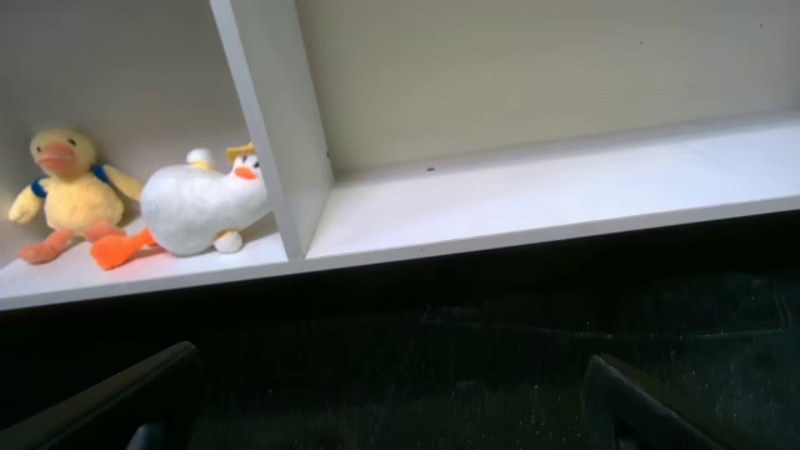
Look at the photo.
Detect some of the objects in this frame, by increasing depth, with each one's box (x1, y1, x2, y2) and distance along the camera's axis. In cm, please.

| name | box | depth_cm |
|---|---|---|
| white goose plush toy | [91, 144, 268, 270] | 32.7 |
| yellow duck plush toy | [9, 130, 142, 264] | 39.9 |

